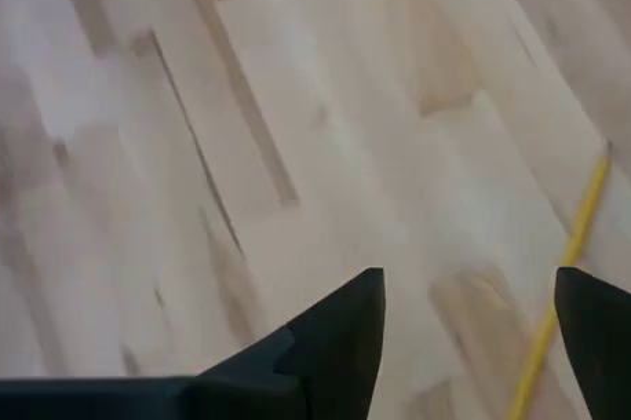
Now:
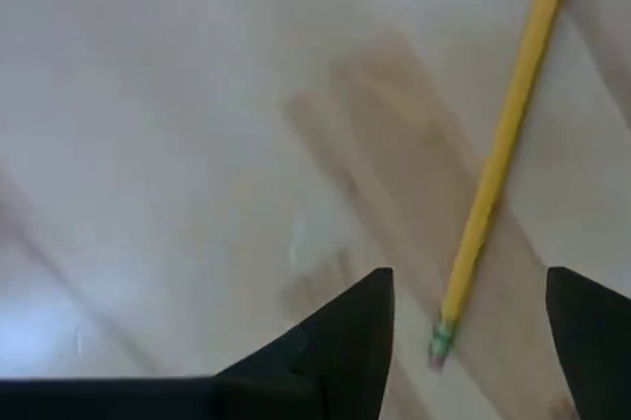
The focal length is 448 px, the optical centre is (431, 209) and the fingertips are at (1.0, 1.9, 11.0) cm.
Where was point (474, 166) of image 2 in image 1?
[531, 339]
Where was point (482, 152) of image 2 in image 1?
[536, 331]
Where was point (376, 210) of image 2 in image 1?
[472, 354]
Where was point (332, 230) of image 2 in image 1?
[443, 363]
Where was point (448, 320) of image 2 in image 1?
out of view
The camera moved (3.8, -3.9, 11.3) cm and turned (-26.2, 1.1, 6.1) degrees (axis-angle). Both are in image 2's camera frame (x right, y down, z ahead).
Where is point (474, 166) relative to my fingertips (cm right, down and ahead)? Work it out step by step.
Same point in image 1: (531, 339)
Lens distortion: small
Without the rotation = (531, 339) rotated by (26.2, -1.1, -6.1) degrees = (522, 119)
Parallax in x = 522 - 474 = 48 px
Pixels from centre = 522 - 431 = 91 px
Depth = (focal length * move right - pixels from centre * move ahead) / parallax = (448 * 3.8 - 91 * 11.3) / 48 = (1702.4 - 1028.3) / 48 = 674.1 / 48 = 14.0 cm
Right of the camera = (x - centre x) * depth / focal length = (474 - 431) * 14.0 / 448 = 1.3 cm
Down from the camera = (y - centre y) * depth / focal length = (166 - 209) * 14.0 / 448 = -1.3 cm
Offset = (right, down, depth) - fingertips = (1.3, -1.3, 14.0) - (1.0, 1.9, 11.0) = (0.3, -3.2, 3.0) cm
Between the fingers? no
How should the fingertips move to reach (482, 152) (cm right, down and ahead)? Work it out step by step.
Same point in image 1: (536, 331)
Lens distortion: small
Without the rotation = (536, 331) rotated by (26.2, -1.1, -6.1) degrees = (527, 111)
Parallax in x = 527 - 482 = 45 px
Pixels from centre = 527 - 431 = 96 px
Depth = (focal length * move right - pixels from centre * move ahead) / parallax = (448 * 3.8 - 96 * 11.3) / 45 = (1702.4 - 1084.8) / 45 = 617.6 / 45 = 13.7 cm
Right of the camera = (x - centre x) * depth / focal length = (482 - 431) * 13.7 / 448 = 1.6 cm
Down from the camera = (y - centre y) * depth / focal length = (152 - 209) * 13.7 / 448 = -1.7 cm
Offset = (right, down, depth) - fingertips = (1.6, -1.7, 13.7) - (1.0, 1.9, 11.0) = (0.6, -3.6, 2.7) cm
Between the fingers? no
